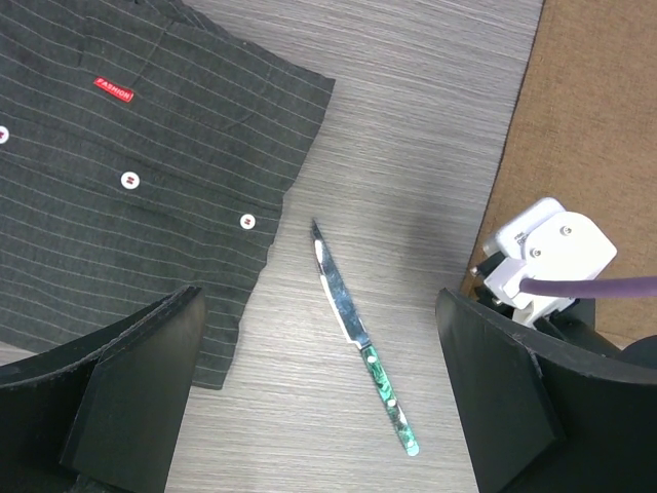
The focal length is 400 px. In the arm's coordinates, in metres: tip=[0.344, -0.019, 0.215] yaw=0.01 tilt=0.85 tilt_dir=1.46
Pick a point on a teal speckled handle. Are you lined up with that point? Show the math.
Teal speckled handle: at (407, 437)
Where the gripper would land, going straight down: (290, 261)
Gap right in the image ≈ 0.107 m
Gap up in the image ≈ -0.166 m
Image right, in the arm's axes = (cos(yaw), sin(yaw)) = (cos(0.01), sin(0.01)) = (1.000, 0.010)
Image up, in the arm's axes = (-sin(yaw), cos(yaw)) = (-0.010, 1.000)
Move = gap right * image right + gap up * image up = 0.107 * (1.000, 0.010) + (-0.166) * (-0.010, 1.000) = (0.109, -0.165) m
Goal = tip + move = (0.344, -0.019) + (0.109, -0.165) = (0.453, -0.184) m
Length of the move = sqrt(0.109^2 + (-0.165)^2) = 0.198 m
Lined up (within 0.02 m)? 0.198 >= 0.02, so no
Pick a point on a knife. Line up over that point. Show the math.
Knife: at (341, 300)
Where the gripper would land, going straight down: (290, 261)
Gap right in the image ≈ 0.044 m
Gap up in the image ≈ -0.034 m
Image right, in the arm's axes = (cos(yaw), sin(yaw)) = (cos(0.01), sin(0.01)) = (1.000, 0.010)
Image up, in the arm's axes = (-sin(yaw), cos(yaw)) = (-0.010, 1.000)
Move = gap right * image right + gap up * image up = 0.044 * (1.000, 0.010) + (-0.034) * (-0.010, 1.000) = (0.044, -0.034) m
Goal = tip + move = (0.344, -0.019) + (0.044, -0.034) = (0.388, -0.053) m
Length of the move = sqrt(0.044^2 + (-0.034)^2) = 0.056 m
Lined up to begin with (within 0.02 m)? 0.056 >= 0.02, so no
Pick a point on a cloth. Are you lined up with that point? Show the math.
Cloth: at (138, 199)
Where the gripper would land, going straight down: (290, 261)
Gap right in the image ≈ -0.109 m
Gap up in the image ≈ 0.048 m
Image right, in the arm's axes = (cos(yaw), sin(yaw)) = (cos(0.01), sin(0.01)) = (1.000, 0.010)
Image up, in the arm's axes = (-sin(yaw), cos(yaw)) = (-0.010, 1.000)
Move = gap right * image right + gap up * image up = -0.109 * (1.000, 0.010) + 0.048 * (-0.010, 1.000) = (-0.109, 0.047) m
Goal = tip + move = (0.344, -0.019) + (-0.109, 0.047) = (0.235, 0.028) m
Length of the move = sqrt((-0.109)^2 + 0.047^2) = 0.119 m
Lined up (within 0.02 m)? 0.119 >= 0.02, so no
